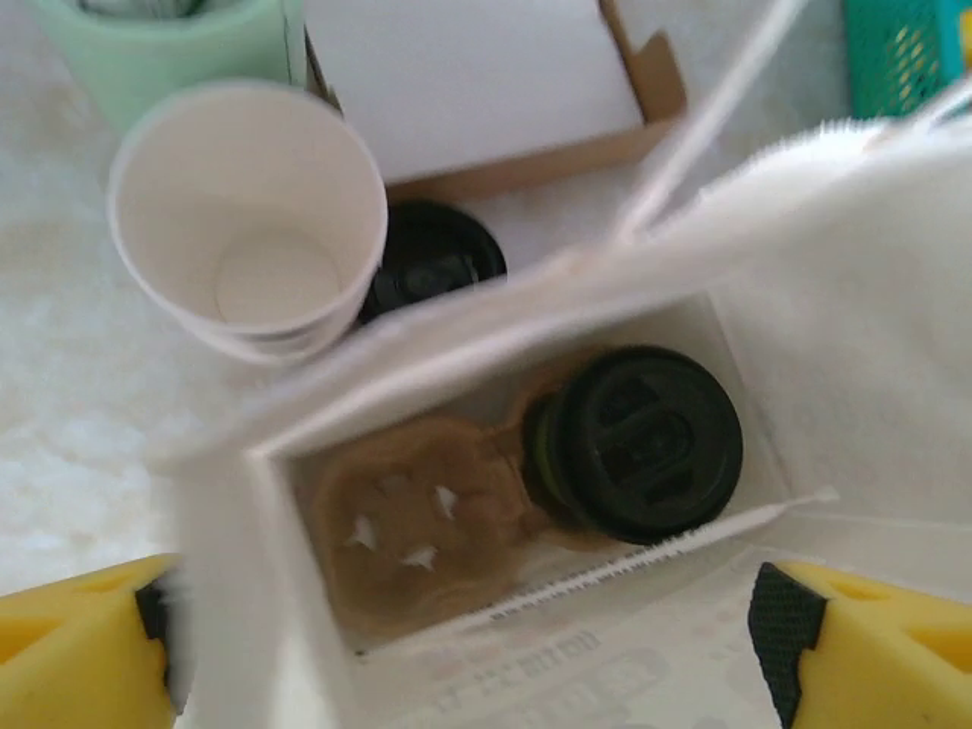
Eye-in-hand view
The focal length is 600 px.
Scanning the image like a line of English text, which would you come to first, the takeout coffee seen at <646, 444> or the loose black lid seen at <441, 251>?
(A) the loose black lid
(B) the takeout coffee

(A)

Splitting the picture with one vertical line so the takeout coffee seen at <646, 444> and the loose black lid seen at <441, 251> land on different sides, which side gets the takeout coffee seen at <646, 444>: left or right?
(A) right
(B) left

(A)

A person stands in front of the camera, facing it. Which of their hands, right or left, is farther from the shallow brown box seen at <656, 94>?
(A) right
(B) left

(A)

